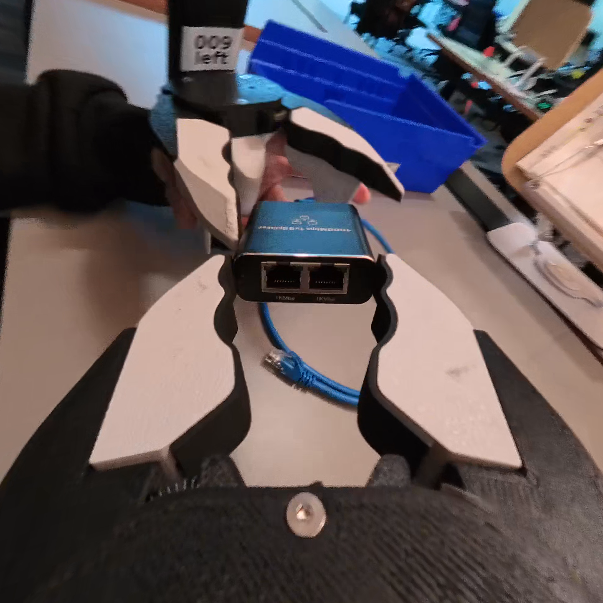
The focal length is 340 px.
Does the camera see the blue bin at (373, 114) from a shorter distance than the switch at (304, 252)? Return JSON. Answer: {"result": false}
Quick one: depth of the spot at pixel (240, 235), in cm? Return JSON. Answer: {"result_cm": 15}
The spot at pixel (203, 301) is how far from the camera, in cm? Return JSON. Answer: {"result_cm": 10}
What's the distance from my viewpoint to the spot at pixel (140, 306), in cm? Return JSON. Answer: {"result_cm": 24}
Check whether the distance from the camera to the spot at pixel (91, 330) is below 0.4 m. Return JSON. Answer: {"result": true}
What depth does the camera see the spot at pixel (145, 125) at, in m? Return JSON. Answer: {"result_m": 0.24}
